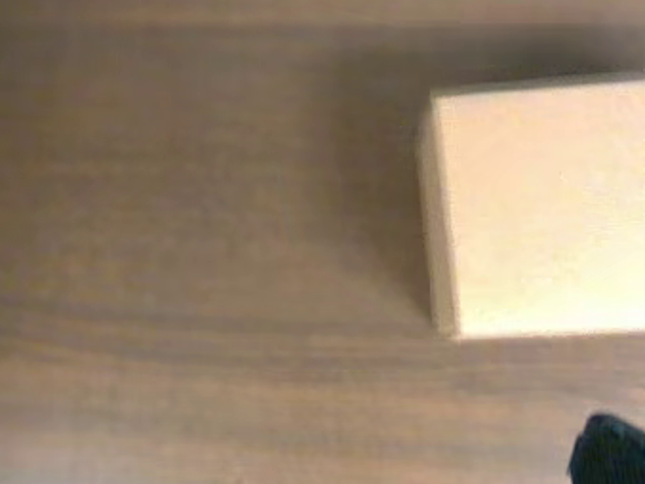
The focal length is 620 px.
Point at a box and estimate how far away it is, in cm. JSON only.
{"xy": [626, 195], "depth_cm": 32.7}
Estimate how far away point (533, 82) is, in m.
0.458
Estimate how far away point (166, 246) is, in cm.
46.8
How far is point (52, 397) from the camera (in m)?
0.456
